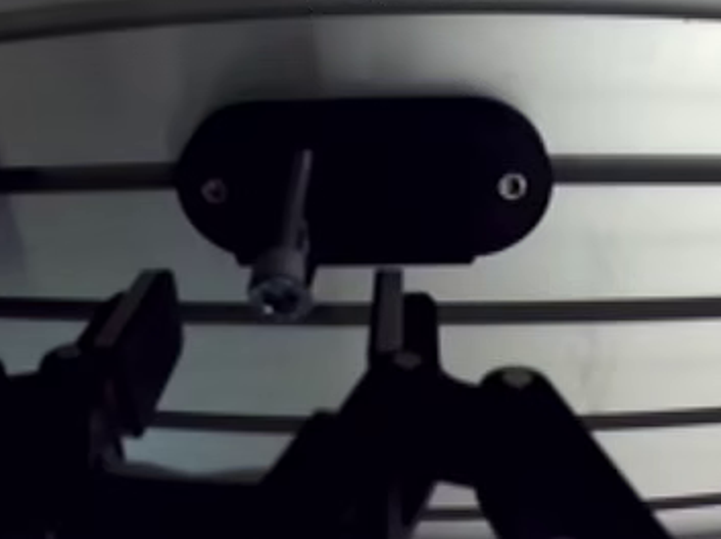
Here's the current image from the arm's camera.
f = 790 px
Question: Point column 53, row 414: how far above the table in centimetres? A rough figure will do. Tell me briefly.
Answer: It's 12 cm up.

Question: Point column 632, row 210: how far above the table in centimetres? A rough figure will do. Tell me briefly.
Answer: It's 0 cm up.

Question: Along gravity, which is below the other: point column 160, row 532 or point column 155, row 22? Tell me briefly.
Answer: Point column 155, row 22 is lower.

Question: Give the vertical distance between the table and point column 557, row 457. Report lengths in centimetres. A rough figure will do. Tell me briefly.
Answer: Its height is 12 cm.

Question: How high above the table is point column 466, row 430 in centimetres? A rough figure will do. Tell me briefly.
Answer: It's 11 cm up.

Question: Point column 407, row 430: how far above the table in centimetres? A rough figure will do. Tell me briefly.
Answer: It's 11 cm up.

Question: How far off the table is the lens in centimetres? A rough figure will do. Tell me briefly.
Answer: The camera is at 20 cm.

